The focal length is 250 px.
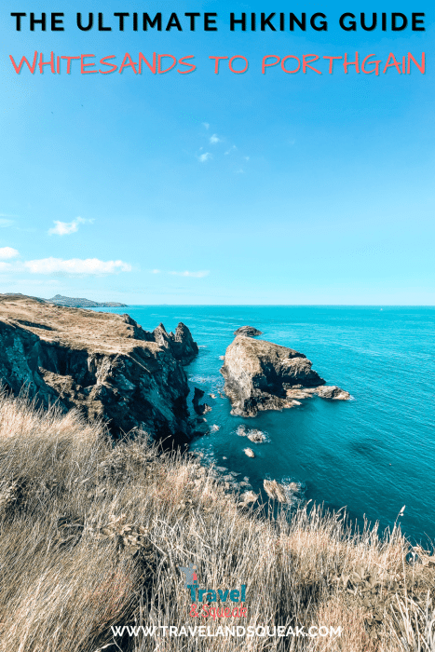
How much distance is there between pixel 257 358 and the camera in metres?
55.5

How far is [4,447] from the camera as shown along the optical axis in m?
6.61

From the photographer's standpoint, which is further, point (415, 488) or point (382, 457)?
point (382, 457)

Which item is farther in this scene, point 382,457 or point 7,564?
point 382,457

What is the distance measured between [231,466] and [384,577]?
91.8 ft

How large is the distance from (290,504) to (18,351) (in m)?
29.9

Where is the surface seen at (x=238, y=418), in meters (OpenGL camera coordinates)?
(3.66, -15.85, -42.44)

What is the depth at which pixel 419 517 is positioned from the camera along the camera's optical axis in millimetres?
24500

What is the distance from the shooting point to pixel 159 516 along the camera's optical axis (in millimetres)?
6266

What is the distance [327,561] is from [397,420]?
160 ft

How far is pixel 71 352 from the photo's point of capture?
101ft

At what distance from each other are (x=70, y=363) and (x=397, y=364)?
89119 mm

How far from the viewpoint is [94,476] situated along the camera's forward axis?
23.8 ft

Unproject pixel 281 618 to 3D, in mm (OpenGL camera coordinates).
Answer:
(1109, -5053, -4281)

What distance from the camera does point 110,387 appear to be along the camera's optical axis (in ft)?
90.8

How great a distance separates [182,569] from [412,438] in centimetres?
4700

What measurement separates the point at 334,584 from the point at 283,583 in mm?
1088

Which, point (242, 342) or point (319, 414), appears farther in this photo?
point (242, 342)

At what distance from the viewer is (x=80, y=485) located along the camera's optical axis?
20.8ft

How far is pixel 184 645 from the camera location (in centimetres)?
338

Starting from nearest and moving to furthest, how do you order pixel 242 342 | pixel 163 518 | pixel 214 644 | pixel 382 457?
1. pixel 214 644
2. pixel 163 518
3. pixel 382 457
4. pixel 242 342

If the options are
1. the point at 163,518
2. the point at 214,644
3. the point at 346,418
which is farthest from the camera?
the point at 346,418

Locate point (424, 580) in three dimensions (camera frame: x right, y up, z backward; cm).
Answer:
(389, -479, -467)
